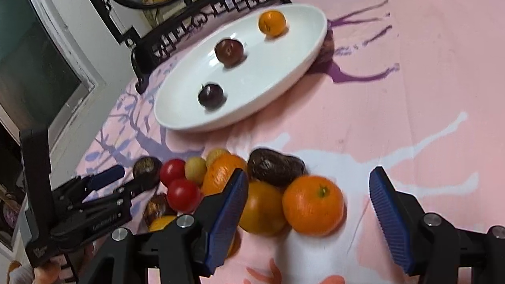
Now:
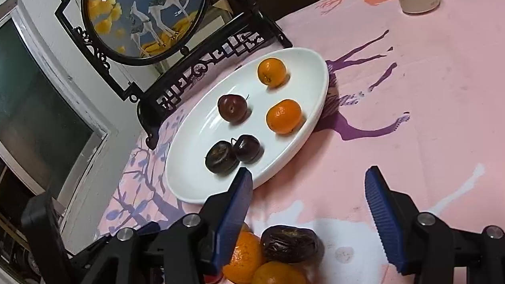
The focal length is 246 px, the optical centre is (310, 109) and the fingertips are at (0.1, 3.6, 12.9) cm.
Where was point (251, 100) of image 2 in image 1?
[247, 48]
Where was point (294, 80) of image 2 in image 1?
[292, 32]
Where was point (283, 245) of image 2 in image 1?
[274, 164]
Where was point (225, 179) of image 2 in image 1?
[214, 112]
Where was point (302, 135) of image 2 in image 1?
[295, 75]
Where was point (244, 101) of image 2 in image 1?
[241, 46]
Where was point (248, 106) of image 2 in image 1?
[244, 51]
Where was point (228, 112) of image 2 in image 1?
[225, 54]
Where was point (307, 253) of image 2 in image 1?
[296, 175]
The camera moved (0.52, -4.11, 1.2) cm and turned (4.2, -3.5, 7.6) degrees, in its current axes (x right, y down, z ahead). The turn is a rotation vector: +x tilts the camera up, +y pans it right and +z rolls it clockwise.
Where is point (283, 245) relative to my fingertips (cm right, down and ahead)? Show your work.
Match in image 1: (274, 164)
Lens distortion: too large to triangulate
Estimated depth ≈ 14.6 cm
Right of the camera ≈ -1.8 cm
Down from the camera ≈ 9.0 cm
Offset = (right, down, depth) - fingertips = (-1.8, 9.0, 14.6) - (0.1, 3.6, 12.9) = (-1.9, 5.4, 1.7) cm
Between the fingers? no
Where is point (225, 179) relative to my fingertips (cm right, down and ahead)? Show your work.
Match in image 1: (214, 112)
Lens distortion: too large to triangulate
Estimated depth ≈ 26.1 cm
Right of the camera ≈ -9.7 cm
Down from the camera ≈ 7.9 cm
Offset = (right, down, depth) - fingertips = (-9.7, 7.9, 26.1) - (0.1, 3.6, 12.9) = (-9.8, 4.3, 13.2) cm
Between the fingers? no
